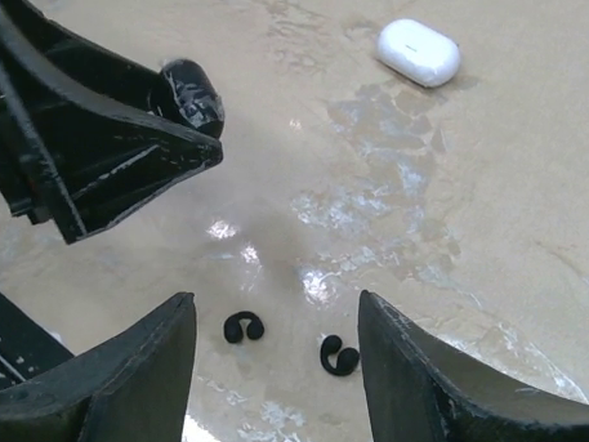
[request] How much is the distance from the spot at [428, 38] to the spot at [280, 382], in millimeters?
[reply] Close to 270 millimeters.
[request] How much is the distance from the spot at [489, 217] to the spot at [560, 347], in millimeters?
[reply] Close to 93 millimeters.
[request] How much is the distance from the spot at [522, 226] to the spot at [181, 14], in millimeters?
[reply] Close to 355 millimeters.
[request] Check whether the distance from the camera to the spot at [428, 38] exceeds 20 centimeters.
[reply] yes
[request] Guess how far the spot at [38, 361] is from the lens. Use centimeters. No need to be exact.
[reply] About 37 centimeters.
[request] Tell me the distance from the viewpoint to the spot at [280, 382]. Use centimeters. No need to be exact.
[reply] The camera is 33 centimeters from the spot at [280, 382].
